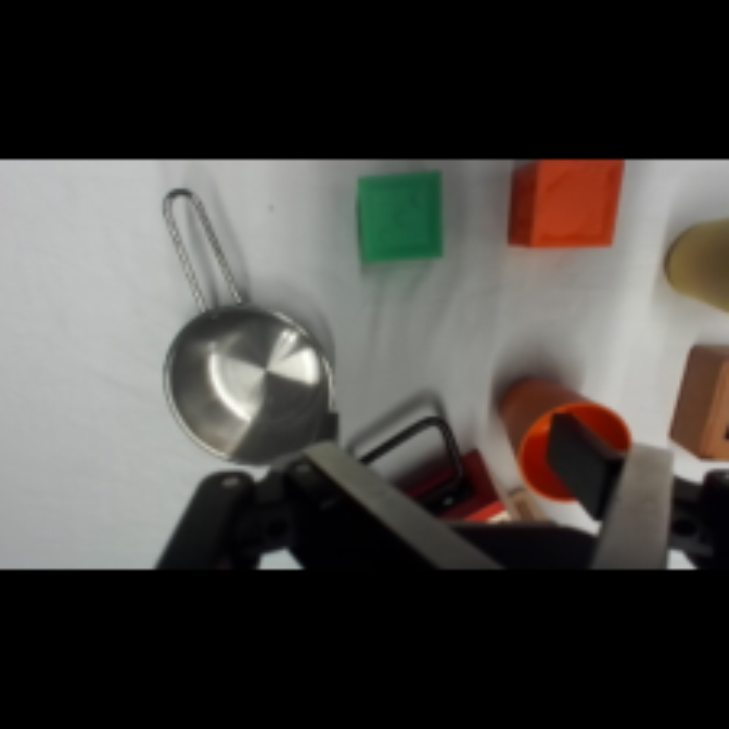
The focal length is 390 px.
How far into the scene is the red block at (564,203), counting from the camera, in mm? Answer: 255 millimeters
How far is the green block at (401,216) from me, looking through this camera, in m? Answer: 0.262 meters
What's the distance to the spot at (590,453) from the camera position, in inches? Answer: 4.7 inches
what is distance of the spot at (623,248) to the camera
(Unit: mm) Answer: 308 millimeters
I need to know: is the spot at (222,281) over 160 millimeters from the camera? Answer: Yes
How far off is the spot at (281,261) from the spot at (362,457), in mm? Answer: 175 millimeters
